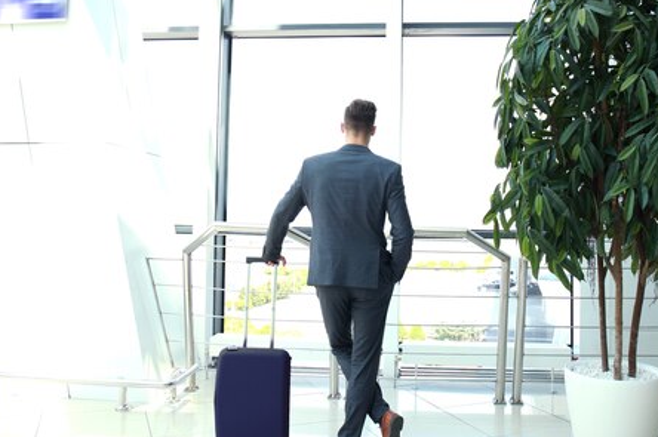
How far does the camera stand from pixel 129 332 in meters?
3.71

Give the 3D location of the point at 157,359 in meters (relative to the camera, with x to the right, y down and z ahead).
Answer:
(-1.01, 0.83, 3.95)

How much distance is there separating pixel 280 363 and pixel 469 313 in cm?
228

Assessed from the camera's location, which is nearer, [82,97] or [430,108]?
[82,97]

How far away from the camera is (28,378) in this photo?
3.46m

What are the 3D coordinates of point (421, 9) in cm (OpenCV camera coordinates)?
(70, -158, 488)

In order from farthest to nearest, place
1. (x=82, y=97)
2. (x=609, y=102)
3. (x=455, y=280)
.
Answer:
(x=455, y=280) → (x=82, y=97) → (x=609, y=102)

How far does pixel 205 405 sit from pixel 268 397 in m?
1.03

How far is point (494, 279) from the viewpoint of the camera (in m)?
4.82

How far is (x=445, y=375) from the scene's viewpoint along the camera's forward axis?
4.54 m

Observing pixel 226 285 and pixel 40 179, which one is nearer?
pixel 40 179

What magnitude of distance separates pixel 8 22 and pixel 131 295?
5.32 ft

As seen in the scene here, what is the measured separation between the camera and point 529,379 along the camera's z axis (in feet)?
14.9

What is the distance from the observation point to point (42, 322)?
3816mm

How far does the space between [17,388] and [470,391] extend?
2.72 metres

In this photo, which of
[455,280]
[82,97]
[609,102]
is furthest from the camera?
[455,280]

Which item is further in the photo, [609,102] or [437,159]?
[437,159]

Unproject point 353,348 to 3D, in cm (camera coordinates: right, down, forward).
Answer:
(10, 53, 270)

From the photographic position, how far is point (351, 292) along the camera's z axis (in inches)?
104

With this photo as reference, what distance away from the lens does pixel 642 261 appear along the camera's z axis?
2745 millimetres

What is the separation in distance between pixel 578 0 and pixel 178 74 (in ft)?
11.3

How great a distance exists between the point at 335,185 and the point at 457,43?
276cm

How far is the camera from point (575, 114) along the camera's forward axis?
270 centimetres
